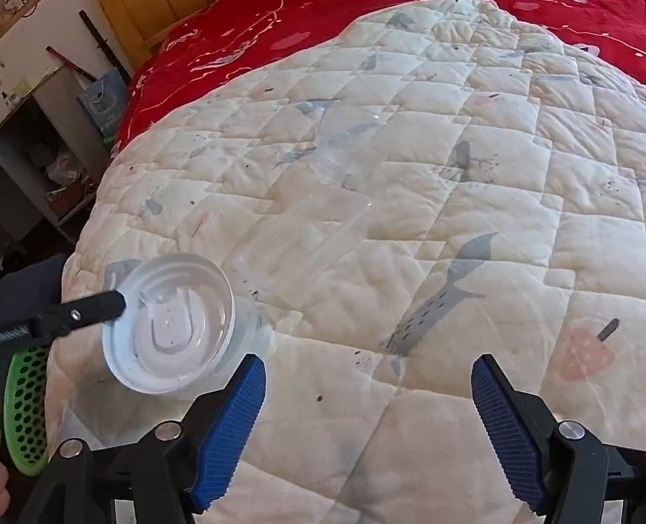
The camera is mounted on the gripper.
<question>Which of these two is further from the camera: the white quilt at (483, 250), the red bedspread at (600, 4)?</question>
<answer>That would be the red bedspread.</answer>
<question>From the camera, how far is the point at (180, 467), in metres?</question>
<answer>Somewhere near 0.065 m.</answer>
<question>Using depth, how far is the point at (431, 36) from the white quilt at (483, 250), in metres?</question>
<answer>It's about 0.450 m.</answer>
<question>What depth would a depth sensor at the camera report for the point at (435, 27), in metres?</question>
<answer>0.479 m.</answer>
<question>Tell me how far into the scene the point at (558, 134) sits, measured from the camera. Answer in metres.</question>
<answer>The camera is 0.251 m from the point at (558, 134).</answer>
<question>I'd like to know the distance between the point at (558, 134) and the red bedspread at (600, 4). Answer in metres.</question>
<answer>approx 0.706 m</answer>
